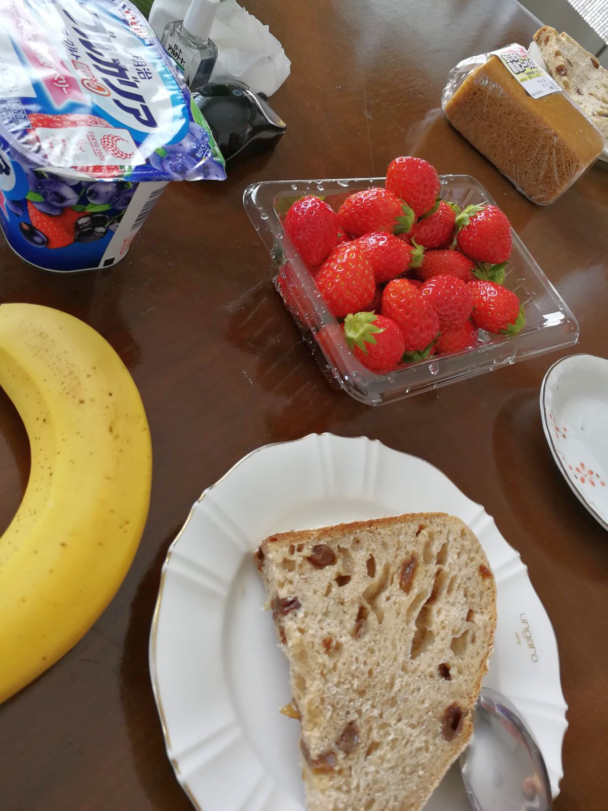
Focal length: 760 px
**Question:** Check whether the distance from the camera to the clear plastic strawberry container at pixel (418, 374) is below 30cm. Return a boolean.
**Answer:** False

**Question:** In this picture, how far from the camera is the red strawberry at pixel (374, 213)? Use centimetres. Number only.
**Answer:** 38.5

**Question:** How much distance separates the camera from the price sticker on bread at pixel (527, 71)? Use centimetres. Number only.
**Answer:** 52.5

